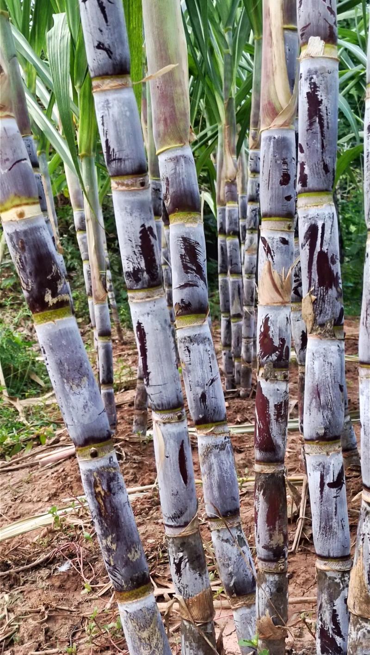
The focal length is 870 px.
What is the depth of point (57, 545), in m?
1.772
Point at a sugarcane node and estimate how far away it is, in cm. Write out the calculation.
Location: (111, 82)
Endpoints: (92, 85), (130, 81)
Apparent size = √((130 − 92)² + (85 − 81)²) = 38 px
Actual size ≈ 4.2 cm
Distance = focal length × actual size / apparent size = 870 × 4.2 / 38 = 96.2 cm
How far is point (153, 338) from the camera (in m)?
1.004
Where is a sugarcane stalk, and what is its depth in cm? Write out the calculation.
Location: (250, 225)
Endpoints: (245, 396), (261, 21)
Apparent size = √((261 − 245)² + (396 − 21)²) = 375 px
Actual size ≈ 103.6 cm
Distance = focal length × actual size / apparent size = 870 × 103.6 / 375 = 240.4 cm
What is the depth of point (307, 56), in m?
0.936
